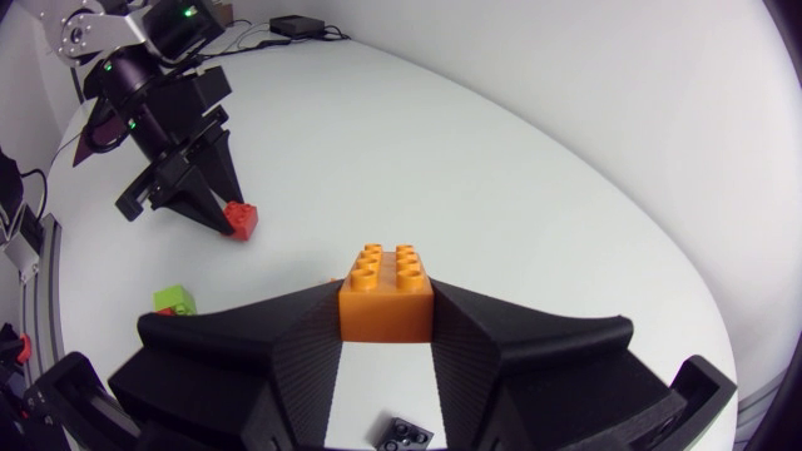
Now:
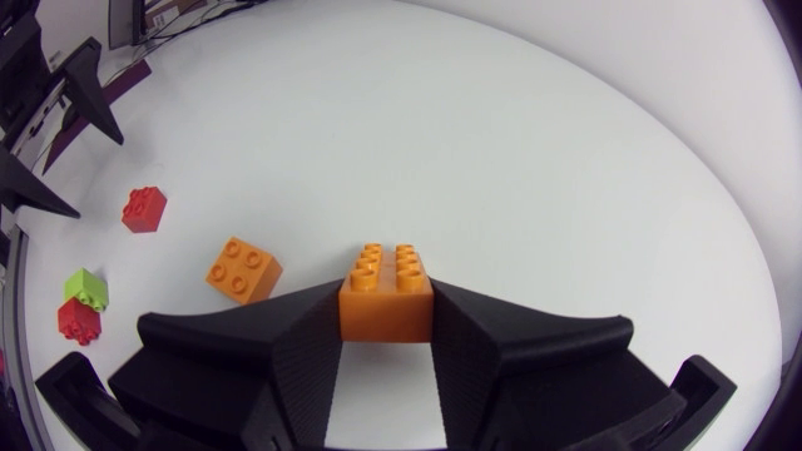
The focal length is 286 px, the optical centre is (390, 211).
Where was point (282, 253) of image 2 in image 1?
hidden
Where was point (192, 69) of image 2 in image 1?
[245, 108]
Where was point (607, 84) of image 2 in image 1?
[591, 168]
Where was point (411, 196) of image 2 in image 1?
[443, 260]
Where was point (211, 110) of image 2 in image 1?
[279, 162]
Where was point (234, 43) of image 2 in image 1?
[283, 89]
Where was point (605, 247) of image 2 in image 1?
[564, 300]
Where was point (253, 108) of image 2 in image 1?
[320, 170]
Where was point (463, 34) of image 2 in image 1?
[479, 117]
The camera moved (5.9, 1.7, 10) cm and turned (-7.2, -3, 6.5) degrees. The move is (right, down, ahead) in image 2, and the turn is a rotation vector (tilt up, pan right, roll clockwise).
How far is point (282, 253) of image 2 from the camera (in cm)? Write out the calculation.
Match in image 1: hidden, so can't triangulate
Depth by eye ≈ 16.3 cm
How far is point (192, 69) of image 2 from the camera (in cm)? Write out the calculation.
Match in image 1: (245, 108)
Lens distortion: too large to triangulate
Depth by eye ≈ 34.4 cm
